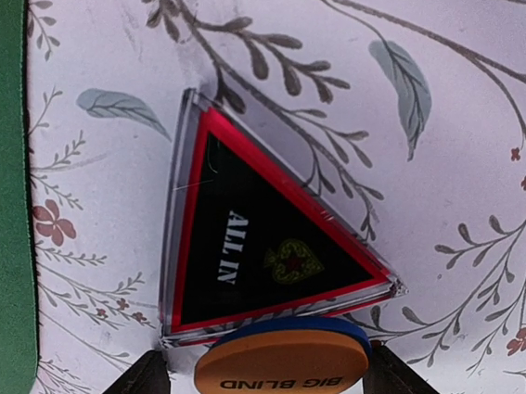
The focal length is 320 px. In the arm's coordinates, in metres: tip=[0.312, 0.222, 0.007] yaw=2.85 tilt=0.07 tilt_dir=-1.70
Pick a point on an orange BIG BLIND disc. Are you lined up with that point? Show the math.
Orange BIG BLIND disc: at (279, 369)
Spot straight below the gripper: (266, 366)
Gap right in the image ≈ 0.004 m
Gap up in the image ≈ 0.016 m
Image right, in the arm's axes = (cos(yaw), sin(yaw)) = (cos(2.85), sin(2.85)) = (-0.958, 0.287)
Image up, in the arm's axes = (-sin(yaw), cos(yaw)) = (-0.287, -0.958)
Move = gap right × image right + gap up × image up = 0.004 × (-0.958, 0.287) + 0.016 × (-0.287, -0.958) = (-0.008, -0.014) m
Target = tip + move = (0.312, 0.222) + (-0.008, -0.014) = (0.304, 0.208) m
Length of the move = √((-0.008)² + (-0.014)²) = 0.016 m
Lined up (within 0.02 m)? 0.016 < 0.02, so yes
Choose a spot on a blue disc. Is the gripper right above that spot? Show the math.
Blue disc: at (290, 325)
Spot straight below the gripper: (266, 366)
Gap right in the image ≈ 0.006 m
Gap up in the image ≈ 0.028 m
Image right, in the arm's axes = (cos(yaw), sin(yaw)) = (cos(2.85), sin(2.85)) = (-0.958, 0.287)
Image up, in the arm's axes = (-sin(yaw), cos(yaw)) = (-0.287, -0.958)
Move = gap right × image right + gap up × image up = 0.006 × (-0.958, 0.287) + 0.028 × (-0.287, -0.958) = (-0.014, -0.025) m
Target = tip + move = (0.312, 0.222) + (-0.014, -0.025) = (0.298, 0.197) m
Length of the move = √((-0.014)² + (-0.025)²) = 0.029 m
Lined up (within 0.02 m)? 0.029 ≥ 0.02, so no
